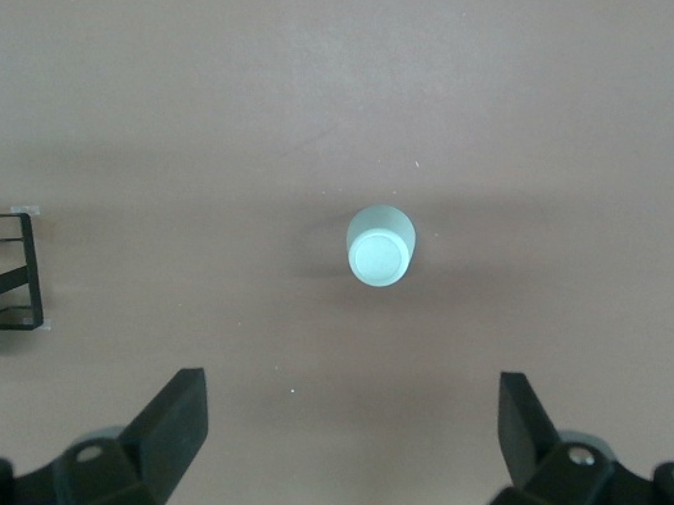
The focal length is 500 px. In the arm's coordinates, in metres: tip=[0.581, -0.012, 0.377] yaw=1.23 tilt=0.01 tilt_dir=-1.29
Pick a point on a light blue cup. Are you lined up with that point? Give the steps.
Light blue cup: at (380, 232)
Going straight down, the gripper lands at: (380, 226)
Error right in the picture ≈ 0.001 m
Error up in the picture ≈ -0.005 m
Picture right, in the arm's axes = (cos(yaw), sin(yaw)) = (cos(1.23), sin(1.23)) = (0.334, 0.942)
Picture up, in the arm's axes = (-sin(yaw), cos(yaw)) = (-0.942, 0.334)
Move = error right × picture right + error up × picture up = 0.001 × (0.334, 0.942) + (-0.005) × (-0.942, 0.334) = (0.005, -0.001) m
Target = tip + move = (0.581, -0.012) + (0.005, -0.001) = (0.586, -0.013) m
Length of the move = √(0.005² + (-0.001)²) = 0.005 m
Lined up (within 0.02 m)? 0.005 < 0.02, so yes
